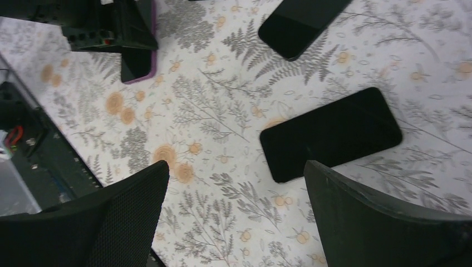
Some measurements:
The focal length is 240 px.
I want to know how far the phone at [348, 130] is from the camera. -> Roughly 26.4 cm.
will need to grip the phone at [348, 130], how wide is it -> Roughly 6.7 cm.
